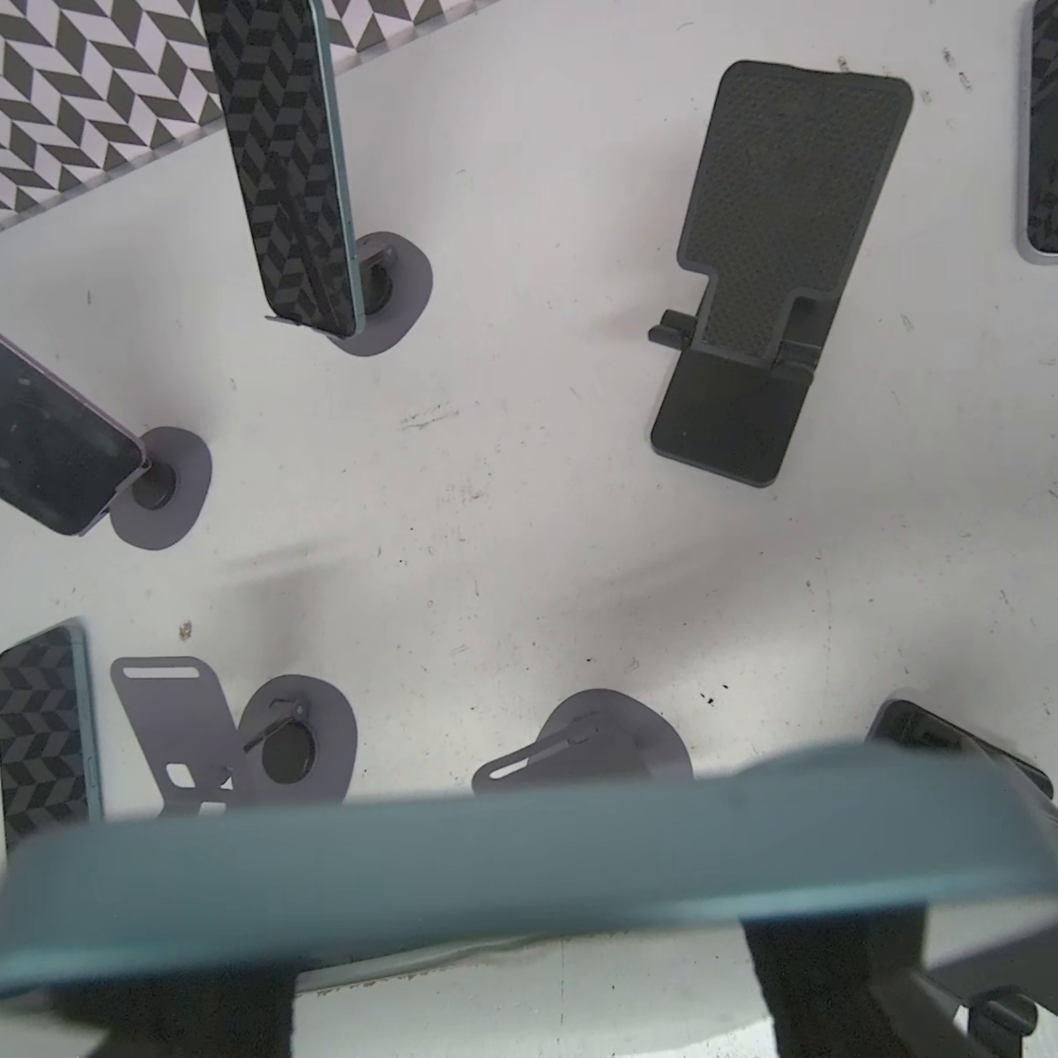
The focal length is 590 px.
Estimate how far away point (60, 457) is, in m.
0.345
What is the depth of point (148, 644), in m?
0.400
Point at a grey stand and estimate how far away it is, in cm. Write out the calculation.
Location: (157, 509)
Edges: (139, 546), (189, 432)
Apparent span = √((189 − 139)² + (546 − 432)²) = 124 px
Real span ≈ 8.4 cm
Distance from the camera = focal length × real span / apparent span = 590 × 8.4 / 124 = 40.0 cm
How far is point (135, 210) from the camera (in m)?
0.488
